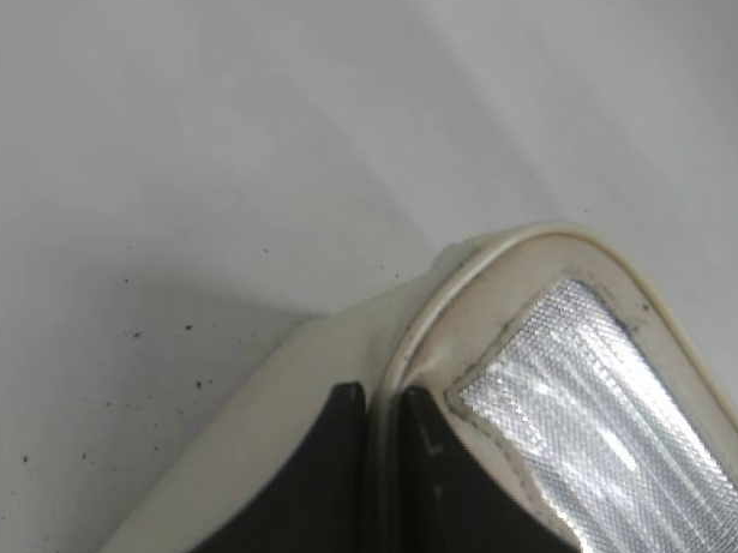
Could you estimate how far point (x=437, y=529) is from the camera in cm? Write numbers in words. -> seven centimetres
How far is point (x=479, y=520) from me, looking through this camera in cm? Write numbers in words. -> seven centimetres
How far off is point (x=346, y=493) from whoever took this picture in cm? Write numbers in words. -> eight centimetres
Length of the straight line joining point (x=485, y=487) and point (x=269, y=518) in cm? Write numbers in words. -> three centimetres
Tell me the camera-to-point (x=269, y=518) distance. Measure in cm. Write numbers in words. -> seven centimetres
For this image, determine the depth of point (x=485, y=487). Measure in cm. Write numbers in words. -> eight centimetres
